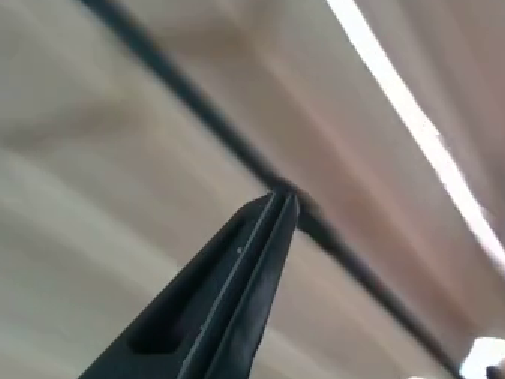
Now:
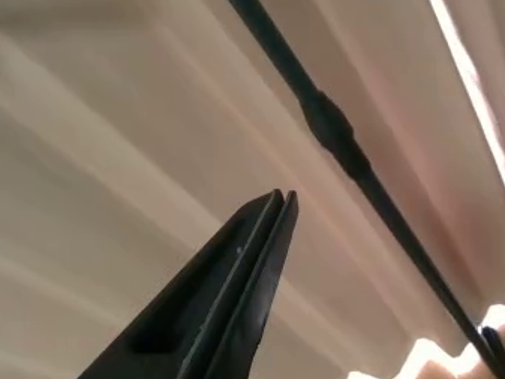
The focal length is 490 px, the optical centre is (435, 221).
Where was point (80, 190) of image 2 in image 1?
[81, 275]
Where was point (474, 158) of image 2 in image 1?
[448, 209]
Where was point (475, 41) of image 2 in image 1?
[433, 107]
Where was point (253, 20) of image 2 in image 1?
[217, 129]
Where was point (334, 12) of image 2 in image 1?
[302, 95]
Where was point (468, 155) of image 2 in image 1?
[442, 207]
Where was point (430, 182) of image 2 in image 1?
[410, 234]
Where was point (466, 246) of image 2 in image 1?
[453, 289]
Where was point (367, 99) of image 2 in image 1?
[341, 166]
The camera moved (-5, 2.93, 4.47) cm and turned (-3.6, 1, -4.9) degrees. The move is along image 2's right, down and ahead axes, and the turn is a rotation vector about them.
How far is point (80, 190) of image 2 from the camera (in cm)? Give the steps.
Same point in image 1: (81, 275)
Lens distortion: small
Without the rotation = (81, 275) rotated by (3.6, -1, 4.9) degrees = (67, 214)
Shift in y = 214 − 190 = 24 px
Pixels from centre = 214 − 221 = -7 px
Depth = (focal length × move down − pixels from centre × move ahead) / shift = (490 × 2.93 − (-7) × 4.47) / 24 = (1435.7 − (-31.29)) / 24 = 1466.99 / 24 = 61.1 cm
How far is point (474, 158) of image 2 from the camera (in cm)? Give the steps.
Same point in image 1: (448, 209)
Lens distortion: small
Without the rotation = (448, 209) rotated by (3.6, -1, 4.9) degrees = (442, 179)
Shift in x = 442 − 474 = -32 px
Pixels from centre = 442 − 435 = 7 px
Depth = (focal length × move right − pixels from centre × move ahead) / shift = (490 × (-5) − 7 × 4.47) / (-32) = (-2450 − 31.29) / (-32) = -2481.29 / (-32) = 77.5 cm
